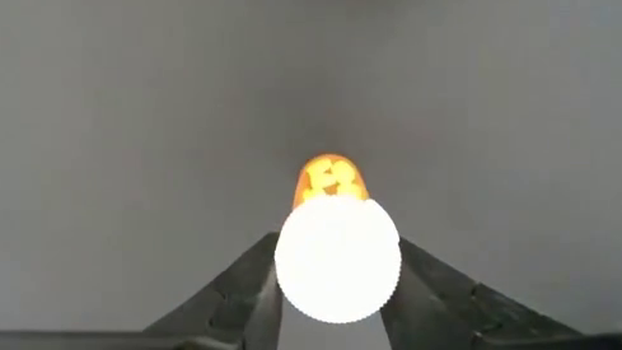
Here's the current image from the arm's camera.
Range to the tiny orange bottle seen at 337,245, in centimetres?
8.7
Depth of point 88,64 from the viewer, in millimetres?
152
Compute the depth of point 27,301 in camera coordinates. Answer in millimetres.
172
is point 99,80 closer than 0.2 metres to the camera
yep
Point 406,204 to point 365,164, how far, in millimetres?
22
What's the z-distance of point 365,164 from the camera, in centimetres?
15.9
